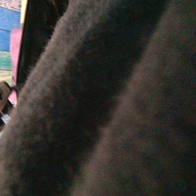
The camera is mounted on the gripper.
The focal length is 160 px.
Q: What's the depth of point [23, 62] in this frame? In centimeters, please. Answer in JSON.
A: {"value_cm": 32.6}
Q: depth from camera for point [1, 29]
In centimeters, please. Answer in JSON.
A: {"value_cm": 62.2}
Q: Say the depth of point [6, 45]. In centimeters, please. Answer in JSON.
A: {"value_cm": 65.1}
